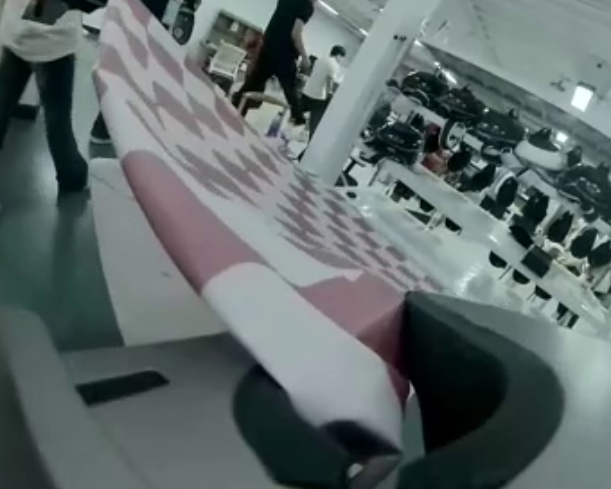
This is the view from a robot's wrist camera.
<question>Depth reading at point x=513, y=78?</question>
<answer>94.5 centimetres</answer>
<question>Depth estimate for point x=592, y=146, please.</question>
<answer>102.4 centimetres</answer>
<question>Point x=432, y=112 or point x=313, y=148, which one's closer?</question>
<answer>point x=432, y=112</answer>
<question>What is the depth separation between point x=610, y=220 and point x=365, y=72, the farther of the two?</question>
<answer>70.8 centimetres</answer>
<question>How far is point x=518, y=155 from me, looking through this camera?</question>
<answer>101.9 centimetres</answer>
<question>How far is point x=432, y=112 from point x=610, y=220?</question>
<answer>115.6 centimetres</answer>
